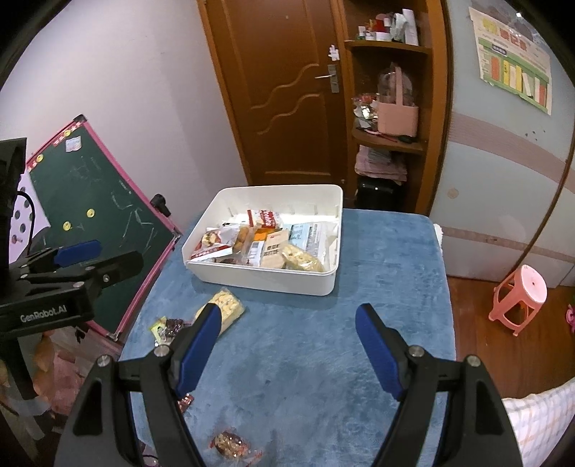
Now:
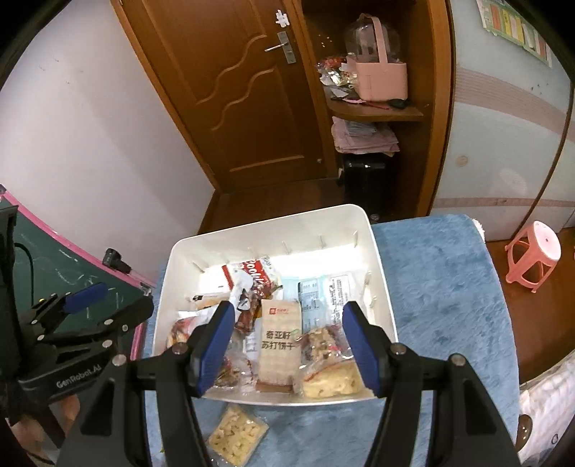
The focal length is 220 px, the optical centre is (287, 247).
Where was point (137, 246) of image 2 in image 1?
[173, 208]
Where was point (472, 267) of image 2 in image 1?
[419, 246]
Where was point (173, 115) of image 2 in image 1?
[229, 113]
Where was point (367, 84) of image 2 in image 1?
[384, 120]
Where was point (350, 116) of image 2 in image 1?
[366, 143]
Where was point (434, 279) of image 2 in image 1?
[386, 246]
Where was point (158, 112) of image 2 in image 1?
[217, 106]
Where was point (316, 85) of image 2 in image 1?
[351, 116]
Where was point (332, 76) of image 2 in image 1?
[364, 110]
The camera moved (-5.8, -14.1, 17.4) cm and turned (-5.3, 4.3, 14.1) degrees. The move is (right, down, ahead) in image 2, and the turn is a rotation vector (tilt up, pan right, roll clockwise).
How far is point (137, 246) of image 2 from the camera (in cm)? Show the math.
In image 1: (173, 208)
Lens distortion: too large to triangulate
Estimated depth ~ 87.1 cm
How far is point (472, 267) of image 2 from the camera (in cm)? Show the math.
In image 1: (419, 246)
Lens distortion: too large to triangulate
Estimated depth ~ 26.6 cm
